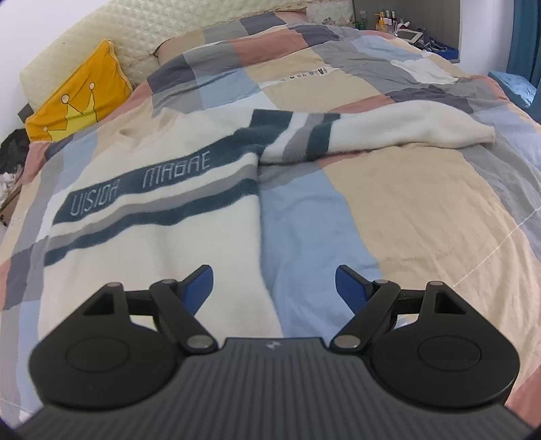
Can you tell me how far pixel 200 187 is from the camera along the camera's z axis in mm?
389

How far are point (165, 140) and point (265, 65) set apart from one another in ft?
1.483

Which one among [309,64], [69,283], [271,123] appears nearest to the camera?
[69,283]

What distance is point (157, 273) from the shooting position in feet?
0.960

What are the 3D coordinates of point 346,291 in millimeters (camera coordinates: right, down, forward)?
(36, 41, 119)

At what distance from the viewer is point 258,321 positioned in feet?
0.786

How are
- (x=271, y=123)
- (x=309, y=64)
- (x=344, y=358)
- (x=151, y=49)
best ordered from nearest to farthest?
(x=344, y=358)
(x=271, y=123)
(x=309, y=64)
(x=151, y=49)

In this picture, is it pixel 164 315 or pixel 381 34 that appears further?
pixel 381 34

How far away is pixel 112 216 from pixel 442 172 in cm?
55.4

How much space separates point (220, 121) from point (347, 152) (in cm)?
26.7

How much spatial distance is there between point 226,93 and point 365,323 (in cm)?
72.8

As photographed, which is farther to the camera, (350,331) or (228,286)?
(228,286)

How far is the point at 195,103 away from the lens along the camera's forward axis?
25.88 inches

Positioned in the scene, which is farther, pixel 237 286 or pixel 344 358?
pixel 237 286

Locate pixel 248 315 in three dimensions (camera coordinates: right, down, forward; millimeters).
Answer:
(-29, 110, 246)

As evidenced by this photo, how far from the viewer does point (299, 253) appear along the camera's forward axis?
0.306 meters

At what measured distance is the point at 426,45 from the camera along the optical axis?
2.870 ft

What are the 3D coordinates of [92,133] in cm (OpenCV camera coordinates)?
(-68.1, -28.4, 72.3)

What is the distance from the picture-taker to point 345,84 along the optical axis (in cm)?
57.3

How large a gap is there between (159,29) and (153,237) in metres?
1.067

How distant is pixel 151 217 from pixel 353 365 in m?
0.378

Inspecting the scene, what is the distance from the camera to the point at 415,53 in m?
0.633

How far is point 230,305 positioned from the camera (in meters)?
0.257
